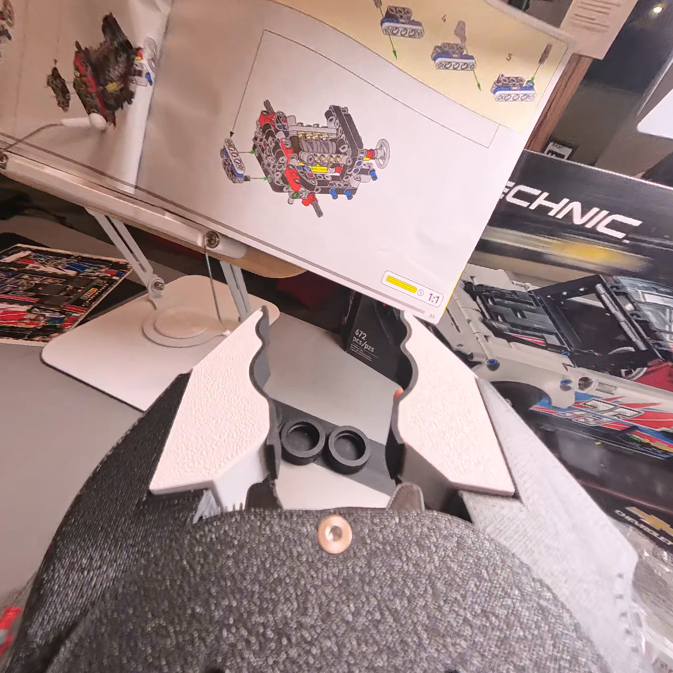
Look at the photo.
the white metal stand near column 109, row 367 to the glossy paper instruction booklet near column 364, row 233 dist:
28.4 cm.
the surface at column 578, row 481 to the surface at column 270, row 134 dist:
41.2 cm.
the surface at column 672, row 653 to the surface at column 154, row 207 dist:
46.7 cm.
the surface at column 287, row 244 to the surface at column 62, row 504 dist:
24.2 cm.
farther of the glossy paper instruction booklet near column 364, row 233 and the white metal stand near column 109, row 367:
The white metal stand.
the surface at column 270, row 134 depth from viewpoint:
18.2 cm.
